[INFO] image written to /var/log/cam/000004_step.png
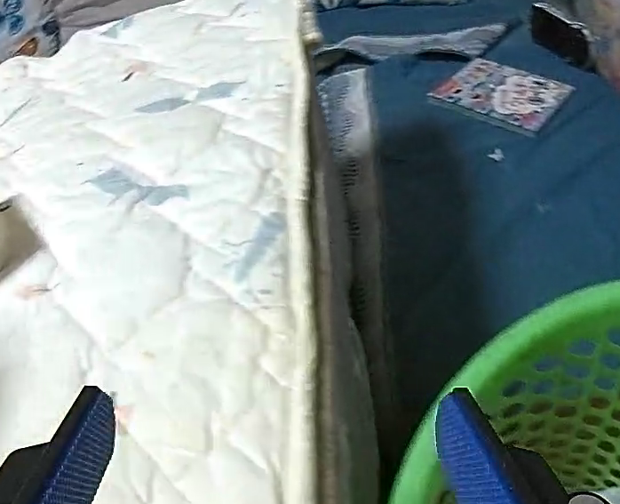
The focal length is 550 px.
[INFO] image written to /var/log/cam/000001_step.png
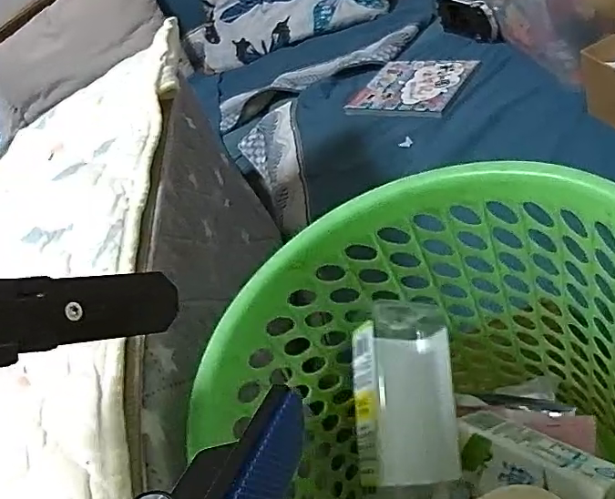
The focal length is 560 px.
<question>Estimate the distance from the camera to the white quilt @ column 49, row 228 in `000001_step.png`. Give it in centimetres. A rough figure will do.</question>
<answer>45 cm</answer>
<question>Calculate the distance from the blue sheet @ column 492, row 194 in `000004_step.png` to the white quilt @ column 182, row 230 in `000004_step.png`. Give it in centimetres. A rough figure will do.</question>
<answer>53 cm</answer>
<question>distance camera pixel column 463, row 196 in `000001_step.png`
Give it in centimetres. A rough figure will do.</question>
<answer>33 cm</answer>
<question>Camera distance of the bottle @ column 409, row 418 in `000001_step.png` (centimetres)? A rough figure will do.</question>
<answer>32 cm</answer>
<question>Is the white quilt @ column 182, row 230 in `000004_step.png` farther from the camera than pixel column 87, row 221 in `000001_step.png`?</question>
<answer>No</answer>
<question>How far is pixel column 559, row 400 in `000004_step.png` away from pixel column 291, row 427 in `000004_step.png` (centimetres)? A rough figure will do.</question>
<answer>17 cm</answer>
